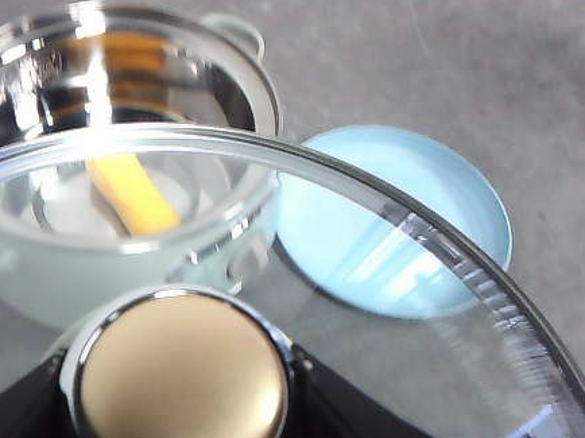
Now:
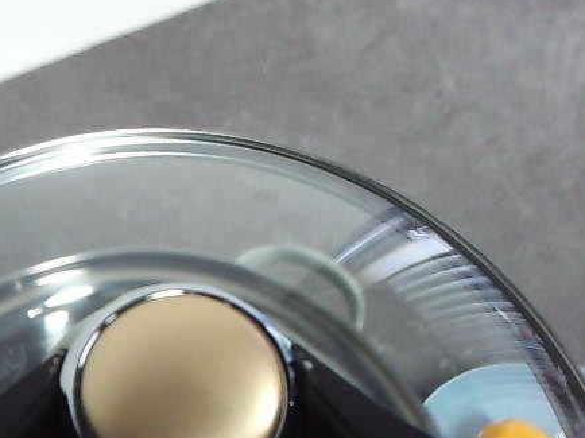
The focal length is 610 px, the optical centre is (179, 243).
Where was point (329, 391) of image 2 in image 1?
on the gripper
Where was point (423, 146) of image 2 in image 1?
[367, 1]
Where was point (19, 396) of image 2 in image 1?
on the gripper
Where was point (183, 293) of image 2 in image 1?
moved
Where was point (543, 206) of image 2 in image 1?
[442, 50]
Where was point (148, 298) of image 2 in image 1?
moved
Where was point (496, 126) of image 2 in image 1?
out of view
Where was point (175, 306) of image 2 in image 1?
moved
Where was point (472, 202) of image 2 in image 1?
[390, 42]
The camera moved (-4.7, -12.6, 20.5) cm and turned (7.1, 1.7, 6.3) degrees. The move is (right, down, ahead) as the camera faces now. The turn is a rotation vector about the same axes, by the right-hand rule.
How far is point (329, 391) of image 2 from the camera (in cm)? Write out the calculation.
In image 1: it moves with the camera, so can't triangulate
Estimated depth ≈ 10.7 cm
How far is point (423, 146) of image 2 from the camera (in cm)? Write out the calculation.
In image 1: (367, 1)
Lens distortion: small
With the camera's turn undone = (367, 1) rotated by (-7.1, -1.7, -6.3) degrees = (318, 69)
Shift in x = 318 - 423 = -105 px
Pixels from centre = 318 - 179 = 139 px
Depth = (focal length * move right - pixels from centre * move ahead) / shift = (610 * (-4.7) - 139 * 20.5) / (-105) = (-2867 - 2849.5) / (-105) = -5716.5 / (-105) = 54.4 cm
